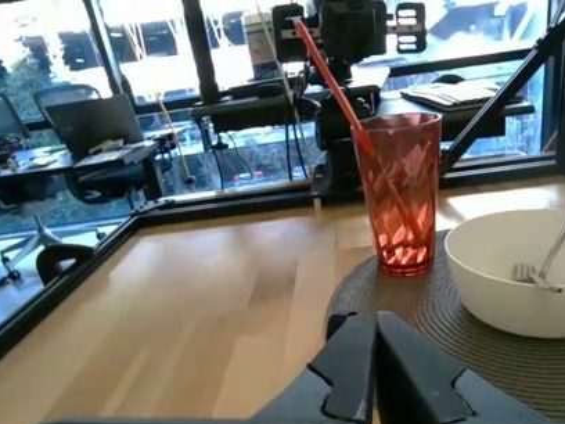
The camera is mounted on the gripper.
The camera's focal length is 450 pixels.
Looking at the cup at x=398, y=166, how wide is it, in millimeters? Around 73 mm.
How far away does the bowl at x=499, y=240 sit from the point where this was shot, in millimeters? Around 424 mm.
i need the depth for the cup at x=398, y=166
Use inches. Around 16.9 in.
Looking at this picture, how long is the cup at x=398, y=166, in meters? Around 0.170 m.
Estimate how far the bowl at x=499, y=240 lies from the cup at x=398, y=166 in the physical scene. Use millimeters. Around 118 mm.
